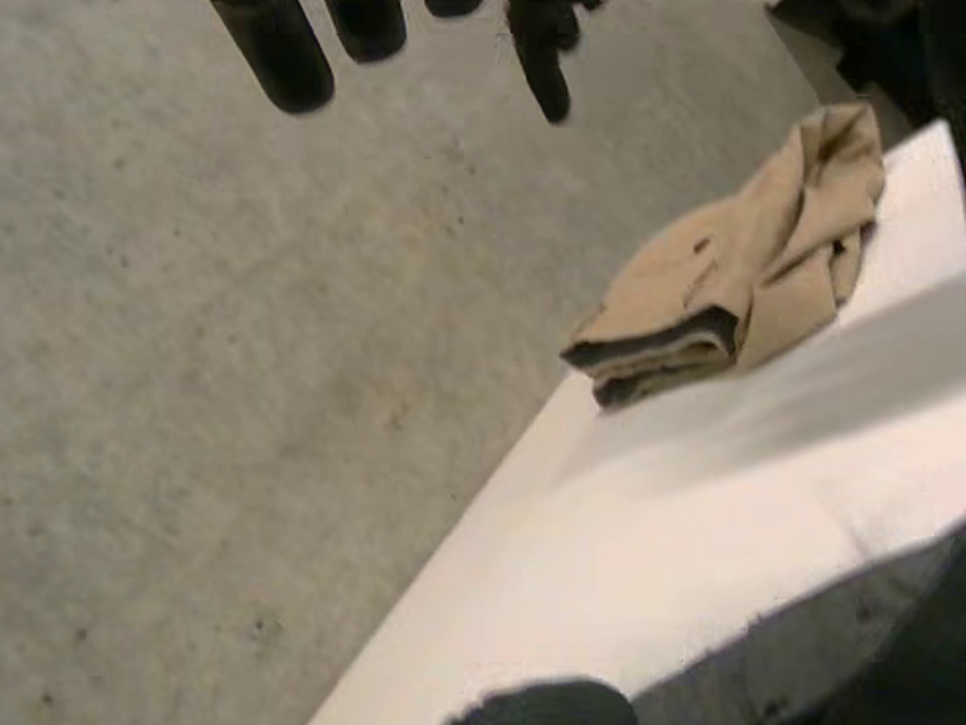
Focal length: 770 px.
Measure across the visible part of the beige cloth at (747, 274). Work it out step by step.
Real span ≈ 26.8 cm
Opposite edges: (595, 394), (882, 168)
Span in pixels = √((882 − 595)² + (394 − 168)²) = 365 px
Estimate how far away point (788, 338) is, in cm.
45.1
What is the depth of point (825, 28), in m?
1.717
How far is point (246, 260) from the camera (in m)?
0.712
